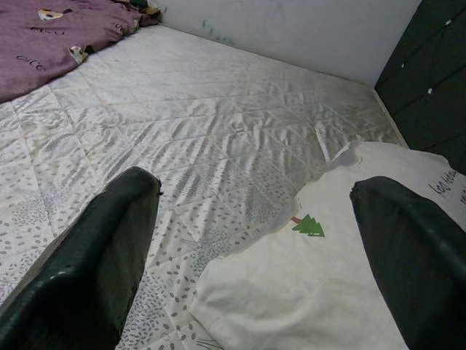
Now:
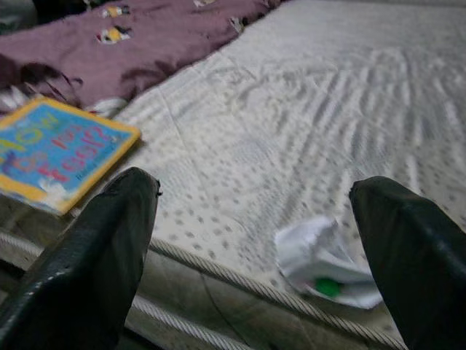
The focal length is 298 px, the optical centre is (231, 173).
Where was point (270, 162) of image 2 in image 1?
[48, 221]
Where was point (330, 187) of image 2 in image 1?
hidden
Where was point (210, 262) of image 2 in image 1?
out of view
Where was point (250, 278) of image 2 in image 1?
out of view
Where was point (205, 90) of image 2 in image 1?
[14, 134]
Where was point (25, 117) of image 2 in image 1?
out of view
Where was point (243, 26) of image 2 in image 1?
[87, 55]
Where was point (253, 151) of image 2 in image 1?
[35, 210]
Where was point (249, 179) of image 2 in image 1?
[21, 239]
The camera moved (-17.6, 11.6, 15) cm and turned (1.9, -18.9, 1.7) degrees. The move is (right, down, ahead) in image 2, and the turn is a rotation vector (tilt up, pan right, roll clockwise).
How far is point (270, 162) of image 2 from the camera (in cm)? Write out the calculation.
Match in image 1: (48, 221)
Lens distortion: small
Without the rotation = (48, 221) rotated by (-1.9, 18.9, -1.7) degrees = (165, 228)
Disparity in x = 165 - 270 = -105 px
Pixels from centre = 165 - 231 = -66 px
Depth = (focal length * move right - pixels from centre * move ahead) / disparity = (298 * (-17.6) - (-66) * 15) / (-105) = (-5244.8 - (-990)) / (-105) = -4254.8 / (-105) = 40.5 cm
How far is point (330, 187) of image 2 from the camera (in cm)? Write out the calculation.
Match in image 1: hidden, so can't triangulate
Estimated depth: about 35.8 cm
